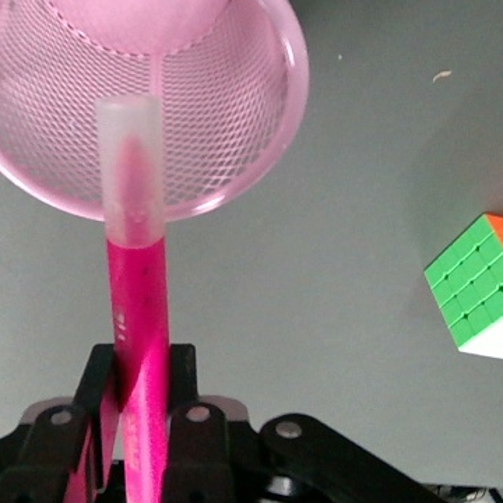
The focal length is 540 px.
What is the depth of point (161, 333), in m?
0.145
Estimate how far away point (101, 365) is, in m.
0.147
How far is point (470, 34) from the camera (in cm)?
23.6
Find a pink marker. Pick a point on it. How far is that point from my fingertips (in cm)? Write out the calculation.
Where the fingertips would meet: pixel (144, 399), depth ≈ 16.4 cm
Pink marker: pixel (129, 119), depth ≈ 11.8 cm
Forward = object depth - fingertip depth = 11.8 - 16.4 = -4.6 cm
Right of the fingertips ≈ 0.0 cm
Down from the fingertips ≈ -7.9 cm
Distance = √(forward² + right² + down²) = √((-4.6)² + 0.0² + (-7.9)²) = 9.1 cm
